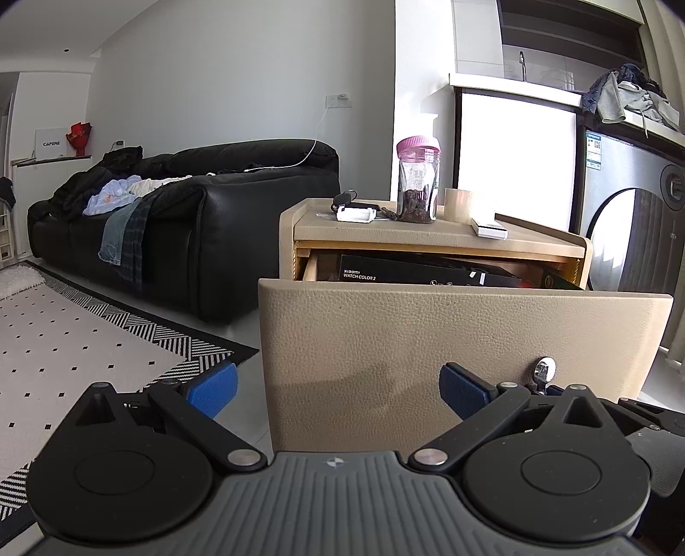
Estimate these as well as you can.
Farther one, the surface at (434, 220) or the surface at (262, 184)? The surface at (262, 184).
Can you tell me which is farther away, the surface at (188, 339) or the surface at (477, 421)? The surface at (188, 339).
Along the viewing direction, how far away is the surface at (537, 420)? 7.6 cm.
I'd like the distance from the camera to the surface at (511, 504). 3.8 cm.
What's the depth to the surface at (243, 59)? 177.8 cm.
